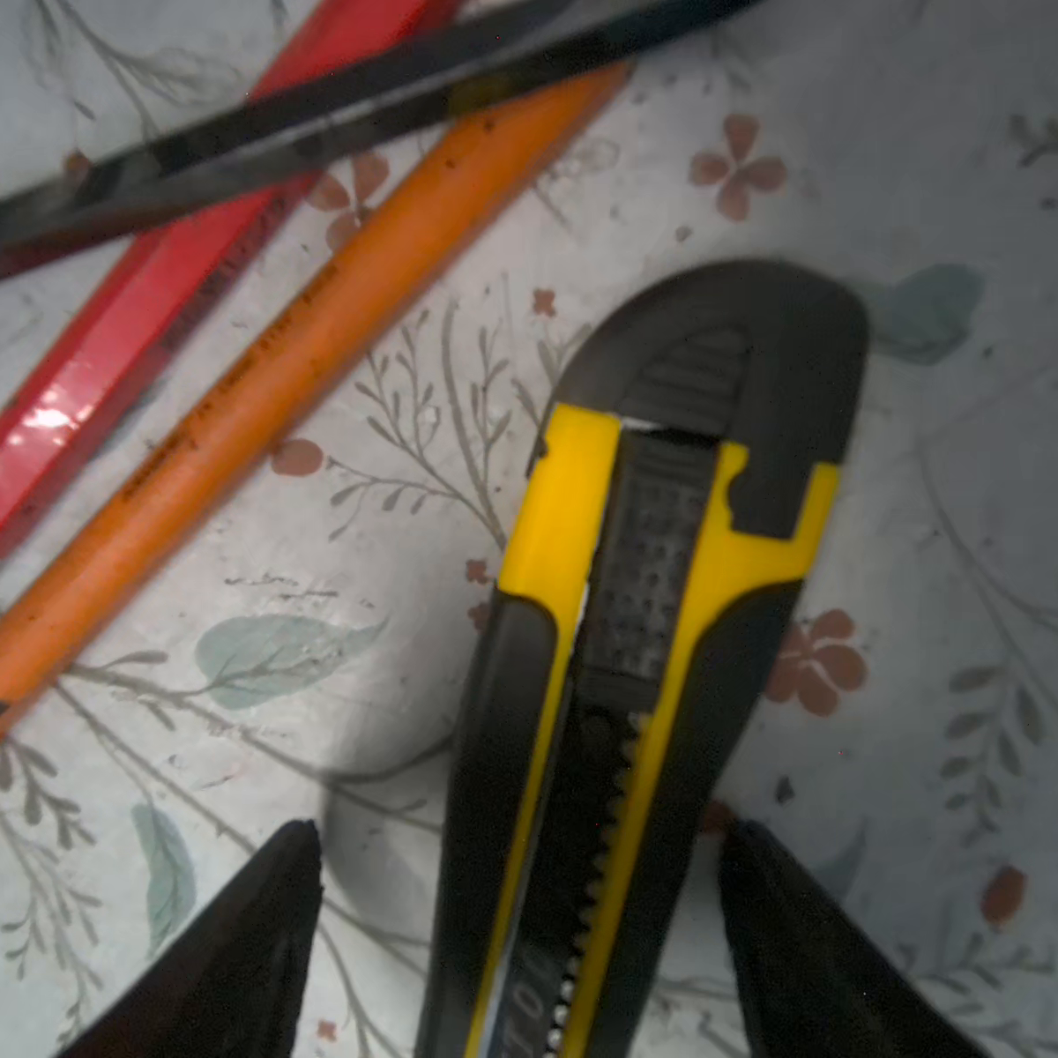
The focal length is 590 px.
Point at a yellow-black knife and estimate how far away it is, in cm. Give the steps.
Location: (660, 549)
Opposite edges: (486, 625), (755, 705)
Span in pixels = √((755 - 486)² + (705 - 625)²) = 281 px
Actual span ≈ 3.6 cm
Depth = focal length × actual span / span in pixels = 590 × 3.6 / 281 = 7.6 cm
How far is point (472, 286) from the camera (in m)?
0.088
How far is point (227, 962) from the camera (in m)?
0.067
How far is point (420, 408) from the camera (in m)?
0.090
